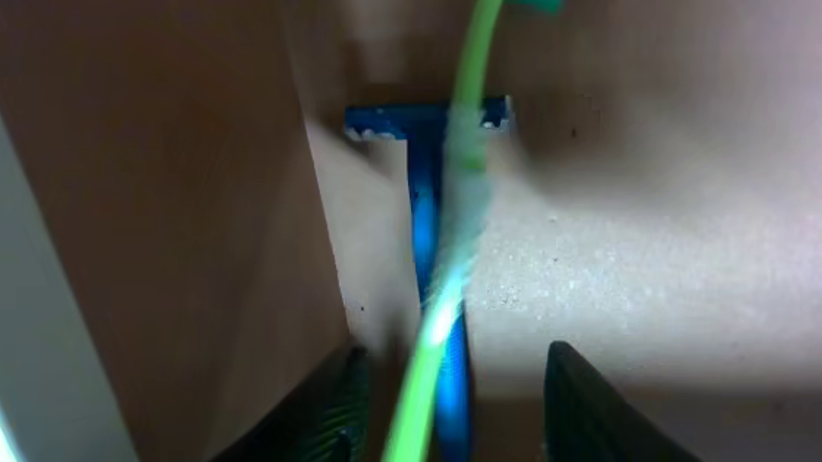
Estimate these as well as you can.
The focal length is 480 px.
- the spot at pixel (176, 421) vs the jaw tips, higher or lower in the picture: lower
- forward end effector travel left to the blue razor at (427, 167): 3.7 cm
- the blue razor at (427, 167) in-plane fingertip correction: left: 0.3 cm, up: 2.8 cm
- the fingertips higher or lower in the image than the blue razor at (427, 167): lower
